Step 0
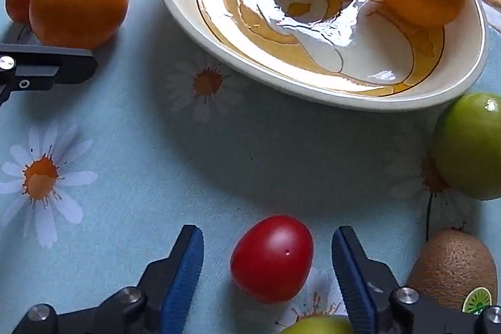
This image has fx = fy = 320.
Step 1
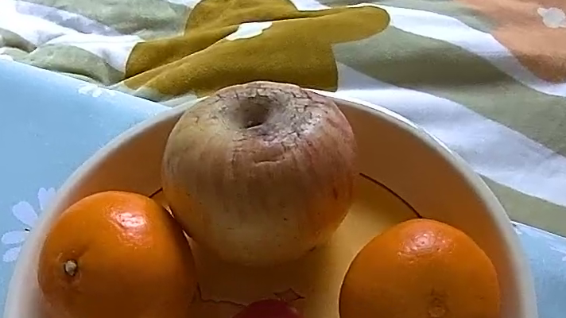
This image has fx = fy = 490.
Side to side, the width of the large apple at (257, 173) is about 68 mm.
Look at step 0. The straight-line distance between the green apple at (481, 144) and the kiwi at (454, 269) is 53 mm.
